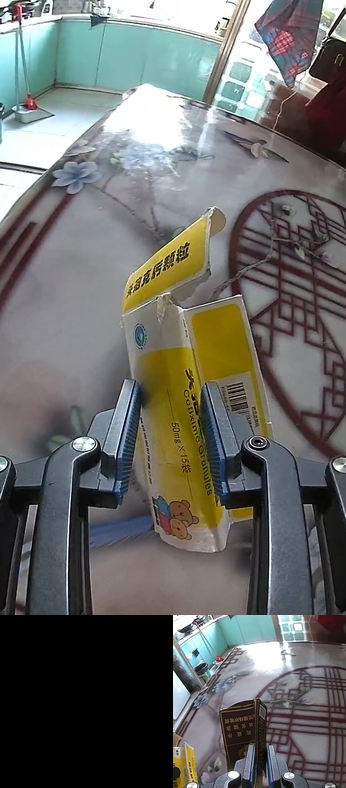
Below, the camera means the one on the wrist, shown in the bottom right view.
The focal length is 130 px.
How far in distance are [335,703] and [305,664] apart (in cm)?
19.0

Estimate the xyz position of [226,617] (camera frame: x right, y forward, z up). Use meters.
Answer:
(-0.649, 2.250, 1.709)

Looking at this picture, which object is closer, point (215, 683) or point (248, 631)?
point (215, 683)

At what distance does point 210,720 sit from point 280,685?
220 millimetres

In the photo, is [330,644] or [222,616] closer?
[330,644]

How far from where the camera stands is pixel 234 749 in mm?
125

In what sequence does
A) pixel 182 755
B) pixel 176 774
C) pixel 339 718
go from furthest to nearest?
pixel 339 718 > pixel 182 755 > pixel 176 774

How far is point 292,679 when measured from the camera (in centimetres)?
38.5

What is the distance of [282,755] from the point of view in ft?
0.786

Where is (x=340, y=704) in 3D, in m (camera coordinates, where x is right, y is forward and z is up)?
(0.197, 0.283, -0.003)

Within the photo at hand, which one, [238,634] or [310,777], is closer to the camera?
[310,777]

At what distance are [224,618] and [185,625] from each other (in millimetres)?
821

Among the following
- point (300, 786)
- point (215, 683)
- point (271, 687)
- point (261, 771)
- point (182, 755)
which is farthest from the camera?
point (215, 683)

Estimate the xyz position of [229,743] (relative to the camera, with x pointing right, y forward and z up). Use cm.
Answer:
(-3.0, 12.6, -4.2)

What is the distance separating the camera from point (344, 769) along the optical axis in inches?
7.24

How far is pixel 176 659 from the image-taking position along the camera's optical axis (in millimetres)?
1556

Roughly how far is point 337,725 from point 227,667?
1.505 ft

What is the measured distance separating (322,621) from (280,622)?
0.351 metres

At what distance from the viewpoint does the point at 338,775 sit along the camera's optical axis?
0.591ft

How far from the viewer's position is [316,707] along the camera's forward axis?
0.968 ft

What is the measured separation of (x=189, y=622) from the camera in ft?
7.213

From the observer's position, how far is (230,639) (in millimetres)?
2671

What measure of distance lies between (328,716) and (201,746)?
0.313m
